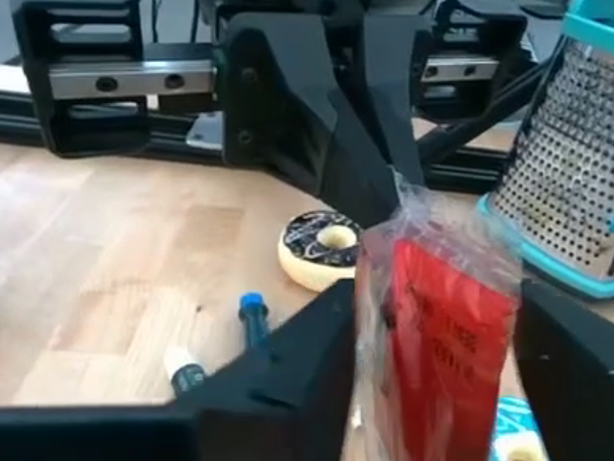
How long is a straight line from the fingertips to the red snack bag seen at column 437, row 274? Roughly 2.1 centimetres.
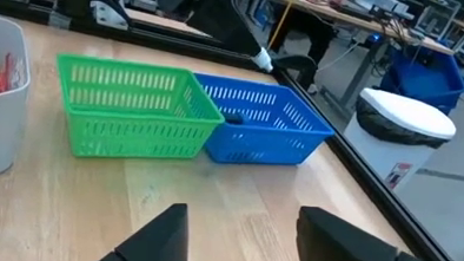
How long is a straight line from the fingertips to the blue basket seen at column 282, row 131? Roughly 31.2 centimetres.
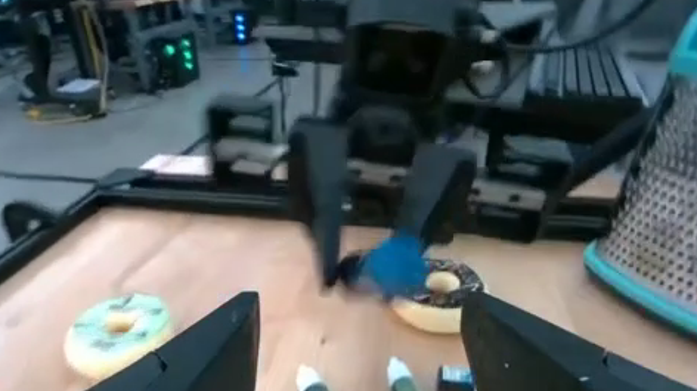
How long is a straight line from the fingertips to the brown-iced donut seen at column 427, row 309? Roughly 28.6 centimetres.
